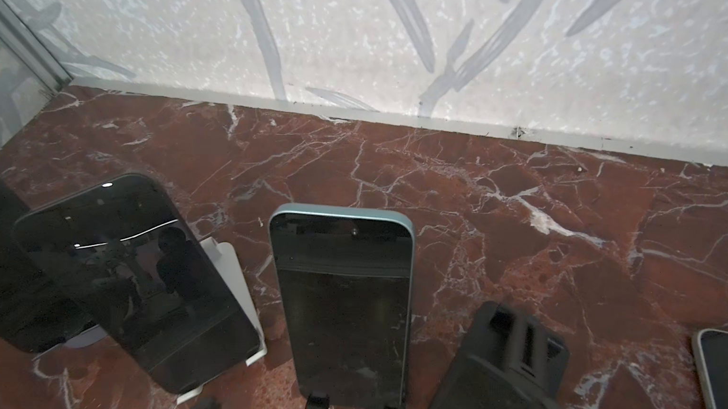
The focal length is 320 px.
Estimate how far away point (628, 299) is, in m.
0.267
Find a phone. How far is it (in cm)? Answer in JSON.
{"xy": [111, 241], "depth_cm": 18.1}
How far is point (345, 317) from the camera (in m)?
0.181
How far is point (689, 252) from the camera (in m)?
0.283
